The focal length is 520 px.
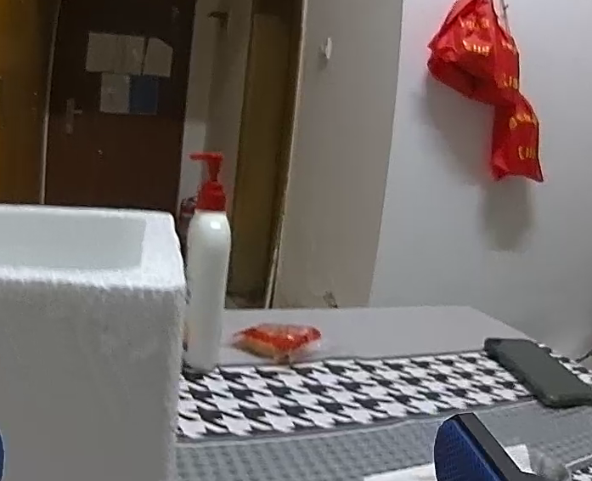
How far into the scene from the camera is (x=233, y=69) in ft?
10.552

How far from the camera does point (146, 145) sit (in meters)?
3.804

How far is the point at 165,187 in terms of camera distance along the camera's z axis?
3921mm

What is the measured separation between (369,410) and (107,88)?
12.187 ft

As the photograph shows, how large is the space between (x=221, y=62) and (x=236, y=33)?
0.365 m

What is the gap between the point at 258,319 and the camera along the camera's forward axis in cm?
63.1

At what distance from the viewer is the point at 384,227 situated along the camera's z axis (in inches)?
61.89

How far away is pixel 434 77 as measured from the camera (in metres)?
1.506

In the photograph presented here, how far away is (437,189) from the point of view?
161.2 cm

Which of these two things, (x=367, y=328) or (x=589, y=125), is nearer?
(x=367, y=328)

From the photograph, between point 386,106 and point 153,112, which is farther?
point 153,112

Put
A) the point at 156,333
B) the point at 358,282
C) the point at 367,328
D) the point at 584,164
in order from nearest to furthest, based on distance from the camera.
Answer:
the point at 156,333 < the point at 367,328 < the point at 358,282 < the point at 584,164

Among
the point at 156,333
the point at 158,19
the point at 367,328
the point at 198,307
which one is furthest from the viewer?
the point at 158,19

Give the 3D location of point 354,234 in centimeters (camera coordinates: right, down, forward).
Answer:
(19.4, -2.1, 172.0)

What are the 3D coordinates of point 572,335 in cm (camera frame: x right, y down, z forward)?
(122.9, 39.1, 204.3)

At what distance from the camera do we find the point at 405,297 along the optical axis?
165.4 cm

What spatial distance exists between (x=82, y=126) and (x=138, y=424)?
3.838 m

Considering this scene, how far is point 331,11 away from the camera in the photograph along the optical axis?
1905 millimetres

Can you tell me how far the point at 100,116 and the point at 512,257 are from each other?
10.015ft

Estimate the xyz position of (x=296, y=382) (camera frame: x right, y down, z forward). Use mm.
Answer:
(2, 132, 475)

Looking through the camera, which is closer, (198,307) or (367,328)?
(198,307)

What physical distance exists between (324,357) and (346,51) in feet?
4.914

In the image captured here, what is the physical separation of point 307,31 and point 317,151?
22.16 inches
